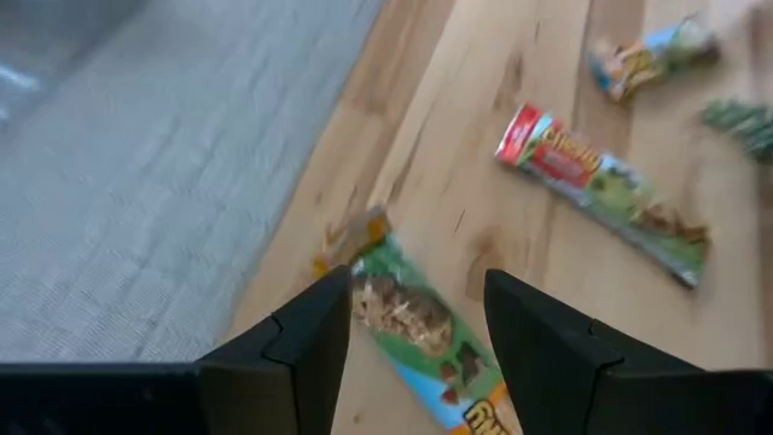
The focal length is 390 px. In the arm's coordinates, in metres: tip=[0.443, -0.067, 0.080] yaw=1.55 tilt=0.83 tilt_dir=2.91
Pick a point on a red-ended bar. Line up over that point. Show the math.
Red-ended bar: at (600, 191)
Going straight down, the gripper lands at: (383, 328)
Error right in the picture ≈ 0.114 m
Error up in the picture ≈ 0.073 m
Picture right, in the arm's axes = (cos(yaw), sin(yaw)) = (cos(1.55), sin(1.55)) = (0.021, 1.000)
Picture up, in the arm's axes = (-sin(yaw), cos(yaw)) = (-1.000, 0.021)
Move = error right × picture right + error up × picture up = 0.114 × (0.021, 1.000) + 0.073 × (-1.000, 0.021) = (-0.071, 0.116) m
New position = tip + move = (0.443, -0.067) + (-0.071, 0.116) = (0.372, 0.049) m
Length of the move = √((-0.071)² + 0.116²) = 0.136 m
Already lined up (within 0.02 m)? 0.136 ≥ 0.02, so no
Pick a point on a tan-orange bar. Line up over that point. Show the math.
Tan-orange bar: at (649, 53)
Going straight down, the gripper lands at: (383, 328)
Error right in the picture ≈ 0.172 m
Error up in the picture ≈ 0.180 m
Picture right, in the arm's axes = (cos(yaw), sin(yaw)) = (cos(1.55), sin(1.55)) = (0.021, 1.000)
Picture up, in the arm's axes = (-sin(yaw), cos(yaw)) = (-1.000, 0.021)
Move = error right × picture right + error up × picture up = 0.172 × (0.021, 1.000) + 0.180 × (-1.000, 0.021) = (-0.176, 0.176) m
New position = tip + move = (0.443, -0.067) + (-0.176, 0.176) = (0.267, 0.109) m
Length of the move = √((-0.176)² + 0.176²) = 0.249 m
Already lined up (within 0.02 m)? 0.249 ≥ 0.02, so no
